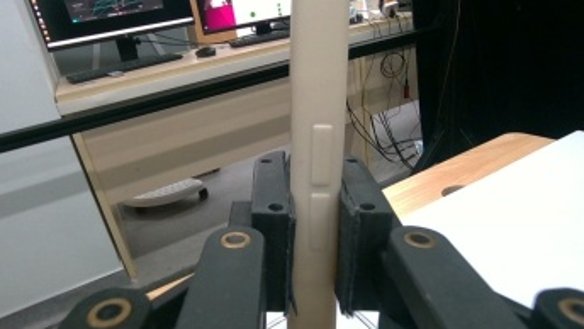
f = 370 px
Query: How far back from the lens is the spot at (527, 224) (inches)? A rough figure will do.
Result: The camera is 16 in from the spot at (527, 224).
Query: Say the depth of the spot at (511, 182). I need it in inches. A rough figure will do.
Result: I'd say 20 in.
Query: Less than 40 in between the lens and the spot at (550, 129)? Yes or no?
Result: No
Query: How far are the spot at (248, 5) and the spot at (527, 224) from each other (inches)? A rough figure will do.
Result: Roughly 60 in in a straight line.
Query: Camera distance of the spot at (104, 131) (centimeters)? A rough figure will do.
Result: 120 cm or so.
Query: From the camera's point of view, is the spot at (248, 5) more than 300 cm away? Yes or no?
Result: No
